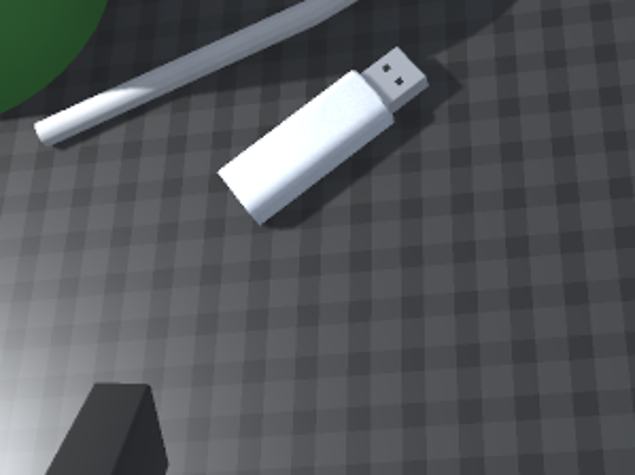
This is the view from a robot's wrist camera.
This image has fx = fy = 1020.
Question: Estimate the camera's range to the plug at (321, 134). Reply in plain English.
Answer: The camera is separated from the plug at (321, 134) by 9.4 inches.

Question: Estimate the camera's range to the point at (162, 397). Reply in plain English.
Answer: The camera is separated from the point at (162, 397) by 9.3 inches.

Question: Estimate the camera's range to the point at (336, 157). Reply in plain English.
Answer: The camera is separated from the point at (336, 157) by 9.4 inches.

